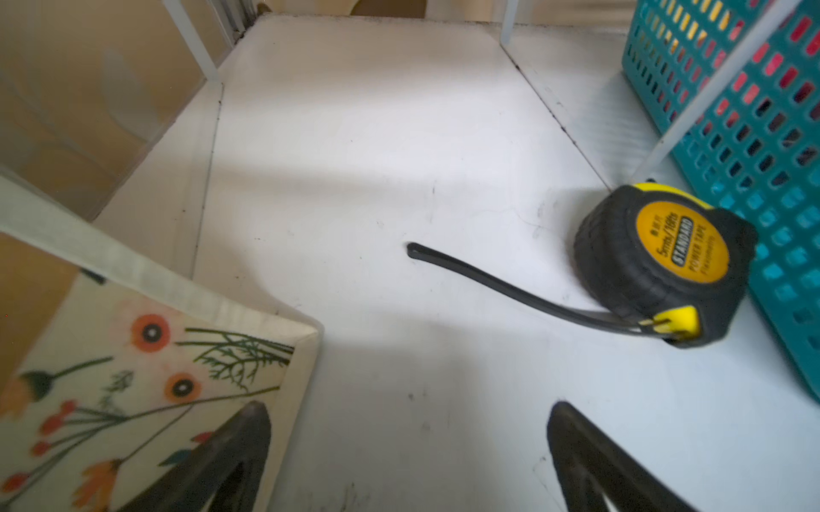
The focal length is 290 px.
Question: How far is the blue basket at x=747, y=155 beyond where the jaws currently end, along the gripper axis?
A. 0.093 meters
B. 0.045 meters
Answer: A

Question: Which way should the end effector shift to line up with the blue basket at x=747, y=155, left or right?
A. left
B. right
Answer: B

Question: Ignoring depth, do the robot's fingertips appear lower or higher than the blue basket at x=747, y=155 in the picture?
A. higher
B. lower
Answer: B

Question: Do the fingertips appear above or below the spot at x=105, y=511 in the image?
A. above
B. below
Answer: A

